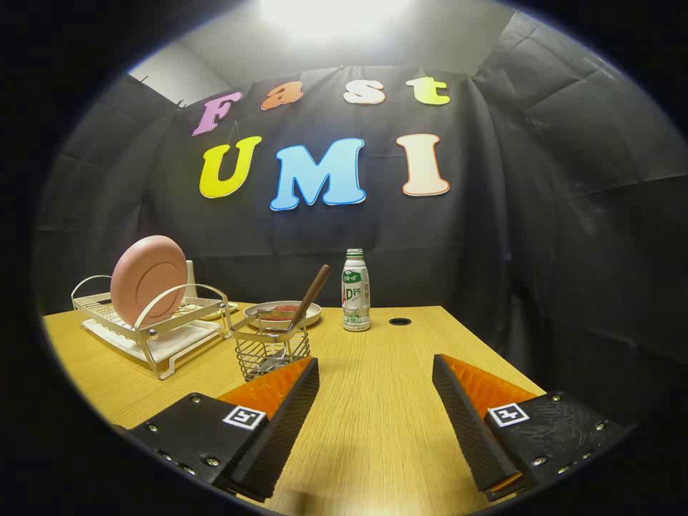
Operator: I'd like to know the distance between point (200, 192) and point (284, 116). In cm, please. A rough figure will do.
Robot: 52 cm
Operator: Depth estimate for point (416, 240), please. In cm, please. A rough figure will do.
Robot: Looks like 75 cm.
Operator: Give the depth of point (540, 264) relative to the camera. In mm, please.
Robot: Looks like 555 mm.
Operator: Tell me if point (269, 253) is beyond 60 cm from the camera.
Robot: yes
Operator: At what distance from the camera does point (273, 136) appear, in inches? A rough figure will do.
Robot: It's roughly 33 in from the lens.
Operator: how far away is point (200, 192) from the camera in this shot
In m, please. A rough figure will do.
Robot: Estimated at 0.85 m.
